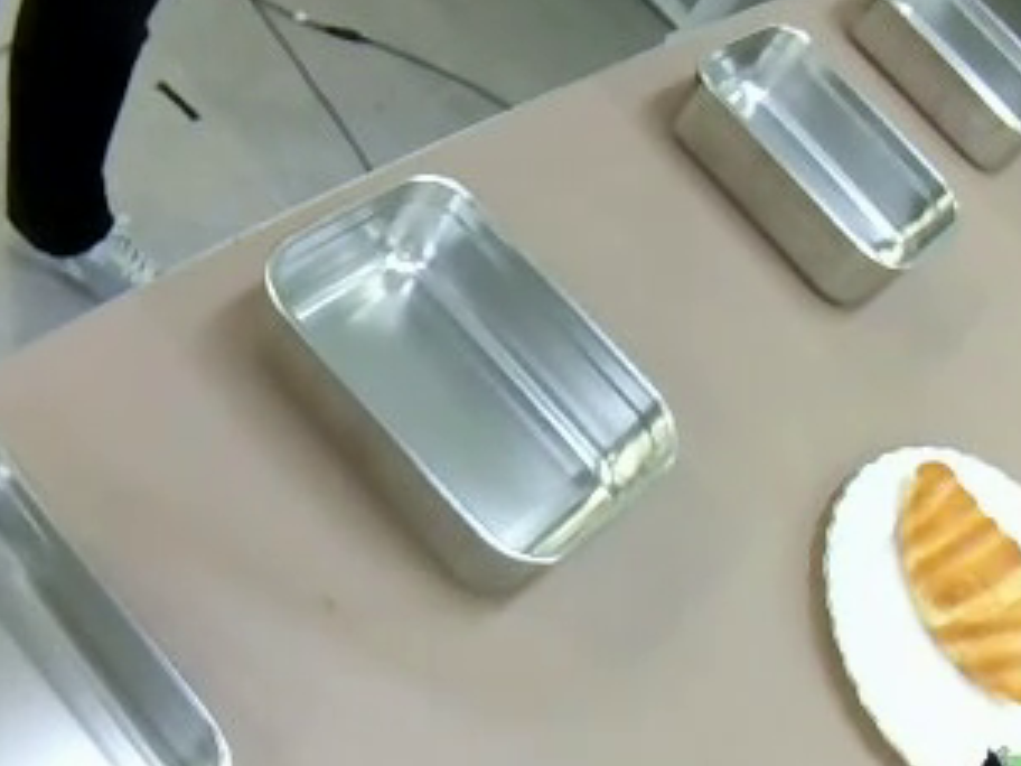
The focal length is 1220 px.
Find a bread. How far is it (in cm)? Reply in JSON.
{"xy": [968, 579], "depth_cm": 64.4}
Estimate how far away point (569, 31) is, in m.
2.115
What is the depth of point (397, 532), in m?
0.548
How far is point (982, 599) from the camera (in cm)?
64.1
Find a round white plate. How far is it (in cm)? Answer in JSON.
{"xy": [858, 633], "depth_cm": 62.7}
